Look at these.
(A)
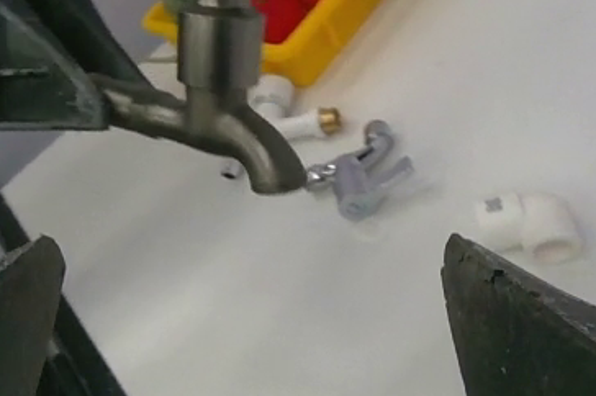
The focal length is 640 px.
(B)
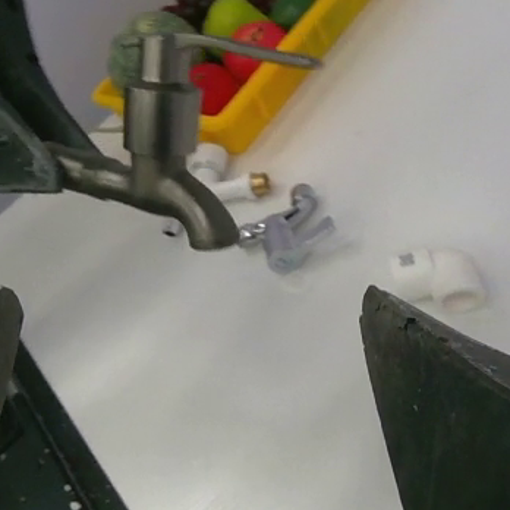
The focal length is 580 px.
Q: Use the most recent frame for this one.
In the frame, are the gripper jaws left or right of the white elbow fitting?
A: left
